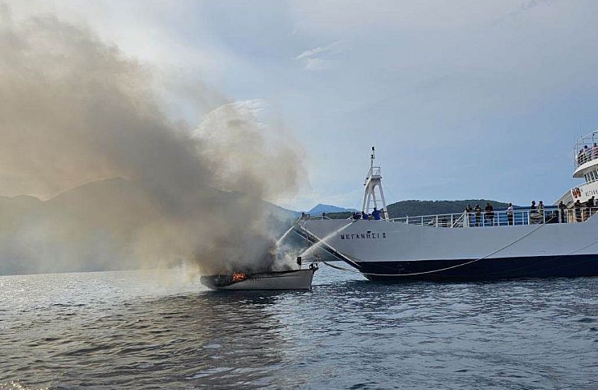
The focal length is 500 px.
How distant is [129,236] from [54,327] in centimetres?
1438

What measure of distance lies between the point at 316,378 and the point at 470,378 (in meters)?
3.57

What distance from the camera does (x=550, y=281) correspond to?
117ft

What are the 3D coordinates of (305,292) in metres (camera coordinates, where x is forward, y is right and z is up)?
(35.99, 0.42, -7.03)

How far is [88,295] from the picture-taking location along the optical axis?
50.8 meters

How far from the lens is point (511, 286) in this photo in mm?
33435

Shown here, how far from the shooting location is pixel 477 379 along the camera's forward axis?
11.5 m

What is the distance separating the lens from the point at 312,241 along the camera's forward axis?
133 feet

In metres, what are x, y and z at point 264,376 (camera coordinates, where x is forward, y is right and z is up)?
(12.20, -0.86, -4.45)

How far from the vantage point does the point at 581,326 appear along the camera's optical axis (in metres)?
18.0

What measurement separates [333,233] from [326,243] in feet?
3.14

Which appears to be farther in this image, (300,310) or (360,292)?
(360,292)

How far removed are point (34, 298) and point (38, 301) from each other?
23.3 ft

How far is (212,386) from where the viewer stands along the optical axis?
1139cm

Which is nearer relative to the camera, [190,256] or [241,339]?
[241,339]

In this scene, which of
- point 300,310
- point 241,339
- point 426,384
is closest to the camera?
point 426,384

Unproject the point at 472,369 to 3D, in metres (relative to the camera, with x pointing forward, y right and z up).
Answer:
(12.43, 4.27, -4.32)

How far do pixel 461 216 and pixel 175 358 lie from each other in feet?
98.4

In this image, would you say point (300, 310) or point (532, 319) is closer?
point (532, 319)

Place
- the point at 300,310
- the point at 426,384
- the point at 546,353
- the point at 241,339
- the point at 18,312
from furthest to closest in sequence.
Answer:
the point at 18,312, the point at 300,310, the point at 241,339, the point at 546,353, the point at 426,384

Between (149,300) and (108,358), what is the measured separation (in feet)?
72.9

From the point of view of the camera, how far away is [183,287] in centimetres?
4839

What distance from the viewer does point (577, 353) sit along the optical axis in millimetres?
13833
